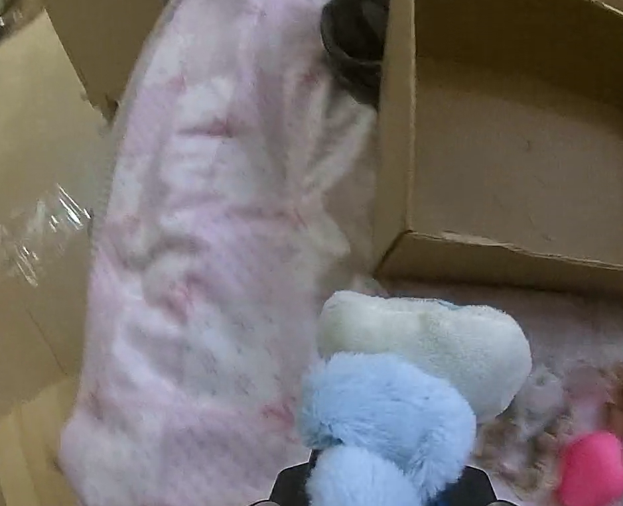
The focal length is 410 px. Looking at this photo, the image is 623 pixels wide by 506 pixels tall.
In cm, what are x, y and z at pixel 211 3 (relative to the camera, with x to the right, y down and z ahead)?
(-10.6, -24.7, 34.1)

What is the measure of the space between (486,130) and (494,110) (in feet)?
0.073

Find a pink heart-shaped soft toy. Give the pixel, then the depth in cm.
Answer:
(592,471), 15.1 cm

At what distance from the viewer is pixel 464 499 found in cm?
7.2

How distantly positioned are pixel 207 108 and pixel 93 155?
0.852m

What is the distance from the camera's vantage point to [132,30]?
69.3 cm

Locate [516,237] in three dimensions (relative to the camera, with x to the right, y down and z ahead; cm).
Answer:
(13.3, -1.4, 24.5)

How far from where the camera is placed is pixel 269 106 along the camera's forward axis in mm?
294

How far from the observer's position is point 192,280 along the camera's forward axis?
0.231 m

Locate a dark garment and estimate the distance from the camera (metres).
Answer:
(353,34), 0.294 metres

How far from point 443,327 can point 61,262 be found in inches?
37.80

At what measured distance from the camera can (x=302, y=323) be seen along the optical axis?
21.7cm

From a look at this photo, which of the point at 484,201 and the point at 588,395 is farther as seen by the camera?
the point at 484,201

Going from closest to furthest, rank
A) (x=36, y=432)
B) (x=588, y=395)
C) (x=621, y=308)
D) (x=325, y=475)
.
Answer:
(x=325, y=475) < (x=588, y=395) < (x=621, y=308) < (x=36, y=432)

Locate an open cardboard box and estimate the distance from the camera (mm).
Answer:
(572, 267), 153 mm

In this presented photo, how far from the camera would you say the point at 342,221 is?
0.252 meters

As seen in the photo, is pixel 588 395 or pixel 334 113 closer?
pixel 588 395

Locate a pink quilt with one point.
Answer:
[226,286]

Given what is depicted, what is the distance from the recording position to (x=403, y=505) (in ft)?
0.224

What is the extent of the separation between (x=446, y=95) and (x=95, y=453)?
330 millimetres

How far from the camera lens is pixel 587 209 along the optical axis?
0.251 metres
